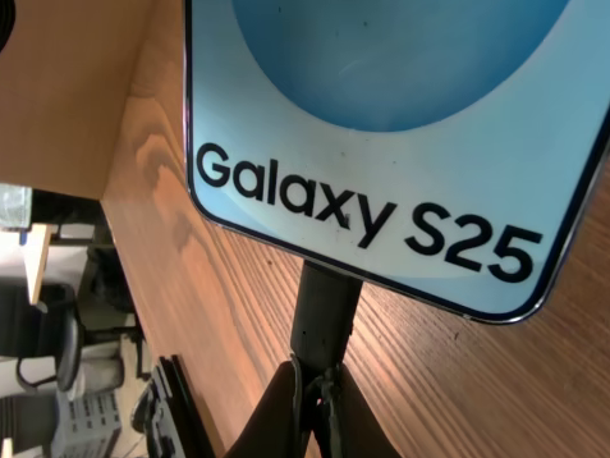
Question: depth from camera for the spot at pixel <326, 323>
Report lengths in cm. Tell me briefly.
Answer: Around 8.6 cm.

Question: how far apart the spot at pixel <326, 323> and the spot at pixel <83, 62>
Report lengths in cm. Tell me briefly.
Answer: The distance is about 63.8 cm.

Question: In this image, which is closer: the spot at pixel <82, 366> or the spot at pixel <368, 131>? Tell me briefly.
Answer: The spot at pixel <368, 131> is closer.

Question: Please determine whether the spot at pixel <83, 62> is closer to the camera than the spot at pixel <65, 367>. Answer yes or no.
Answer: Yes

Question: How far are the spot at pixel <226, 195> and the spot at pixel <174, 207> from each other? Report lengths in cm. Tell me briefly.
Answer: Estimated: 40.9 cm.

